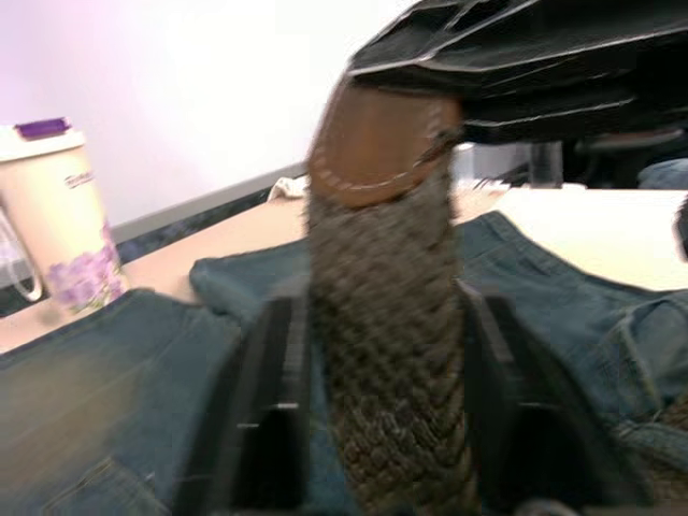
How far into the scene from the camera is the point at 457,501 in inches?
3.11

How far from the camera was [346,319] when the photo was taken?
83mm

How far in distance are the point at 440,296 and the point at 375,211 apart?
0.064ft

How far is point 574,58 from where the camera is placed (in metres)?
0.065

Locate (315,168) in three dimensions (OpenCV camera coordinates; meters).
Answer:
(-0.006, -0.018, 0.085)

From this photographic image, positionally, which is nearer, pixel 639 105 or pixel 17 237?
pixel 639 105

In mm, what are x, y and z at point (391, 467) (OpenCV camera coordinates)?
(10, 42, 83)

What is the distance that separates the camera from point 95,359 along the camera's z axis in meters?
0.324

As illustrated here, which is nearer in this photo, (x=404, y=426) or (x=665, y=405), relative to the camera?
(x=404, y=426)

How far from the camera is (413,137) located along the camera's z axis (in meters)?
0.078

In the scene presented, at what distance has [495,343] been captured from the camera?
0.070 meters

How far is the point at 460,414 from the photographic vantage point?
7.8 cm

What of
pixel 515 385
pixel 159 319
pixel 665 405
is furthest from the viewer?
pixel 159 319

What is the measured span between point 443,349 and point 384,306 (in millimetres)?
13

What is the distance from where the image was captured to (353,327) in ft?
0.270

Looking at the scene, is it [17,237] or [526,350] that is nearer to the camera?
[526,350]

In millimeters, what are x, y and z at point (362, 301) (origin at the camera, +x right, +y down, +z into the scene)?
(4, 8, 81)

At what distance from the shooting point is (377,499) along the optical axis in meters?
0.086

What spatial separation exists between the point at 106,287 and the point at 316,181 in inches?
15.56

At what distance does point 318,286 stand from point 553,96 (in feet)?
0.181

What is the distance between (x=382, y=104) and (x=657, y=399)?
0.656ft

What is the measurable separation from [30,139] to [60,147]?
0.022 metres

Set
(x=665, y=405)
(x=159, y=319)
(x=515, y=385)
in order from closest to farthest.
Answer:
(x=515, y=385) → (x=665, y=405) → (x=159, y=319)
